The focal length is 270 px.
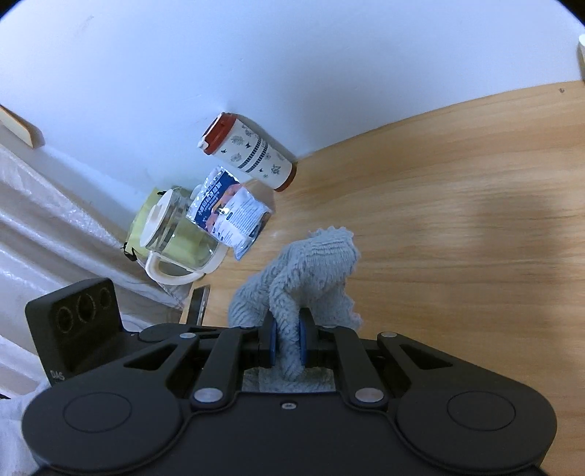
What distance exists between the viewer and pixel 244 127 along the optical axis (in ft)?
1.393

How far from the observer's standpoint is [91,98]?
0.391m

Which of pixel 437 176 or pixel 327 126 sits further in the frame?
pixel 327 126

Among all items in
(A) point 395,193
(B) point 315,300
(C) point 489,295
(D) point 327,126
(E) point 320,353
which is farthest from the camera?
(D) point 327,126

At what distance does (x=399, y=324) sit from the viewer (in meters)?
0.262

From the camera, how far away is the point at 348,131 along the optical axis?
0.432m

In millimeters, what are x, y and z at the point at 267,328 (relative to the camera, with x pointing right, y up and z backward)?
(-9, -28, -102)

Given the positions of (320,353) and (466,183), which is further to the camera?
(466,183)

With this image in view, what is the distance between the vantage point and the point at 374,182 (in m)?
0.378

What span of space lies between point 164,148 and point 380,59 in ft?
1.566

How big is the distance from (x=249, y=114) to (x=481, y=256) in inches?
16.16

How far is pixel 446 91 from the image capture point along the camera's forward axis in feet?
0.920

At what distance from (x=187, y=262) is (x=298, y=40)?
18.53 inches

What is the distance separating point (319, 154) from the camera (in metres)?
0.523

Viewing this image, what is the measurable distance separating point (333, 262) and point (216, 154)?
373 millimetres

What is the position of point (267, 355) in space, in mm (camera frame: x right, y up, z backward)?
(-8, -34, -89)

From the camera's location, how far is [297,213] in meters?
0.498

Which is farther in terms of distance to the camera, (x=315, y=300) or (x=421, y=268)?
(x=421, y=268)

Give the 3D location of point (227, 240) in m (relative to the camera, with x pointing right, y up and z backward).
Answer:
(-0.119, 0.029, -0.512)

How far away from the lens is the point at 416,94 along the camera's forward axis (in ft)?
1.017

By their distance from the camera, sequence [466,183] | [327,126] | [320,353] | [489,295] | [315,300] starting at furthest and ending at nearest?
[327,126] > [466,183] > [489,295] > [315,300] > [320,353]

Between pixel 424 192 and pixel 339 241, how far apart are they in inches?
8.99

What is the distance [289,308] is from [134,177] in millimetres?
737
